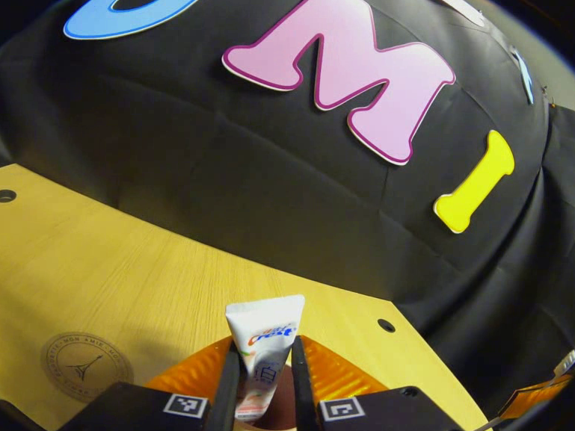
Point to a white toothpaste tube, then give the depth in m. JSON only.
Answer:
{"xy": [265, 335], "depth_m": 0.110}

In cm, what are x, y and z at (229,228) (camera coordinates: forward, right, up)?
(41.9, -10.4, -2.5)

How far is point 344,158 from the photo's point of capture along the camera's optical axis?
14.73 inches

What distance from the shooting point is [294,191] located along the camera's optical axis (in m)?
0.396

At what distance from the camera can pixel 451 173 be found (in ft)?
1.373

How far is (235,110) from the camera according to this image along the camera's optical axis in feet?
1.030

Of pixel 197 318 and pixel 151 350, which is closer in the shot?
pixel 151 350

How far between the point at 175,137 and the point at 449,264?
74.1cm

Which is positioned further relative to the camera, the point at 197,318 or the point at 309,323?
the point at 309,323

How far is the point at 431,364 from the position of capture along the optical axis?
373mm

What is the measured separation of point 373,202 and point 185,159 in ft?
1.102

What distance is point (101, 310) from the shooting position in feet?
0.582

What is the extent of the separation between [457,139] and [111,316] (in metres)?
0.646

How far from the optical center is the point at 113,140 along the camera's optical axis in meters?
0.303

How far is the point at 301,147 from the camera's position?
357 millimetres

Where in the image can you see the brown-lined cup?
(277, 414)

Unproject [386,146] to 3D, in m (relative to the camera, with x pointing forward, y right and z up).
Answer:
(0.370, 0.170, 0.136)

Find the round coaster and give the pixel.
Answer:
[87,366]

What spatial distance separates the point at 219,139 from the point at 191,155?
0.054m

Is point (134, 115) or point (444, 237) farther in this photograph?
point (444, 237)
